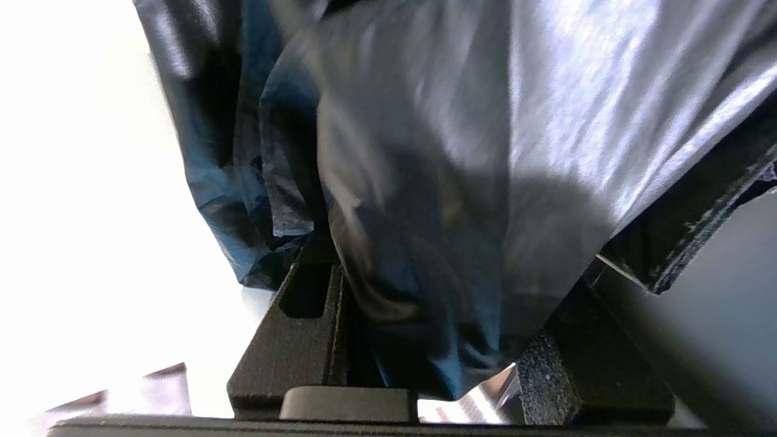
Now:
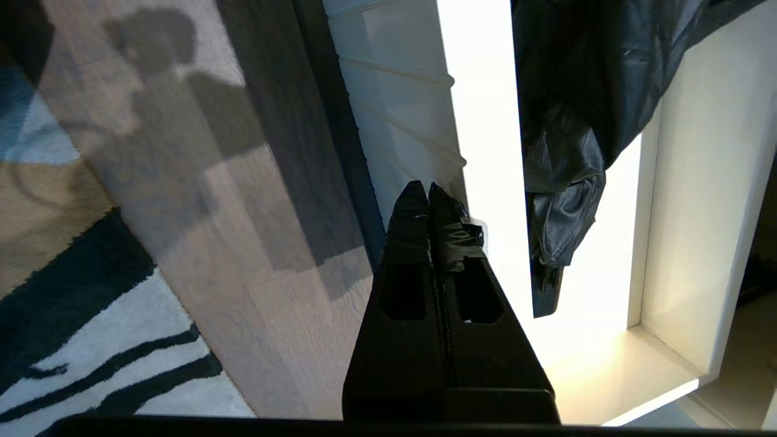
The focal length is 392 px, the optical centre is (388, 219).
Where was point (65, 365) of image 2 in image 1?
out of view
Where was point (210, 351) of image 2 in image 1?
out of view
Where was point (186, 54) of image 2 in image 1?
out of view
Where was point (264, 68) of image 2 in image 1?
out of view
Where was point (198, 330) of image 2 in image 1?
out of view
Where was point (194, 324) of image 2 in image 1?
out of view
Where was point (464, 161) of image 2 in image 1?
out of view
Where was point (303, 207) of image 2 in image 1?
out of view
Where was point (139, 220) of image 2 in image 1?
out of view
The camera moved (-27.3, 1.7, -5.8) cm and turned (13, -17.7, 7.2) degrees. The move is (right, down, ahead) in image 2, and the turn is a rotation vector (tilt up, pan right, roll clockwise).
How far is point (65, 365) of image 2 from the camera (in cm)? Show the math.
Match in image 1: out of view, so can't triangulate
Estimated depth: about 50.0 cm
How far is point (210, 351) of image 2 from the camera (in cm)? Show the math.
Match in image 1: out of view, so can't triangulate
Estimated depth: about 56.1 cm
